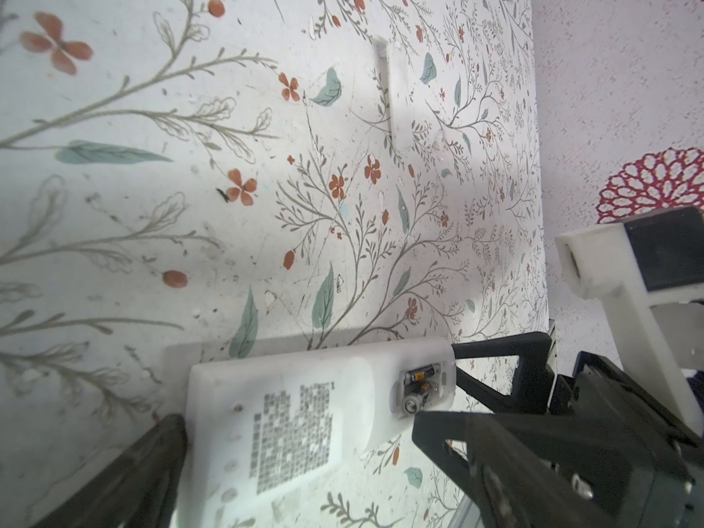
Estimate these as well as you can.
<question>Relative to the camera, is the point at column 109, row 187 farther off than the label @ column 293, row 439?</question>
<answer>no</answer>
